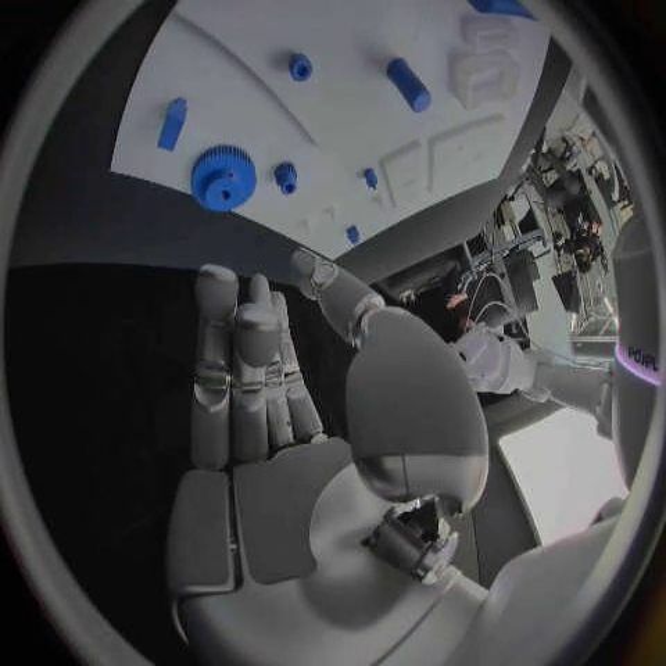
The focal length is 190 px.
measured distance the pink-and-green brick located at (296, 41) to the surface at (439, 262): not visible
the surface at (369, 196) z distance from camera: 24.3 cm
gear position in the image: (221, 178)
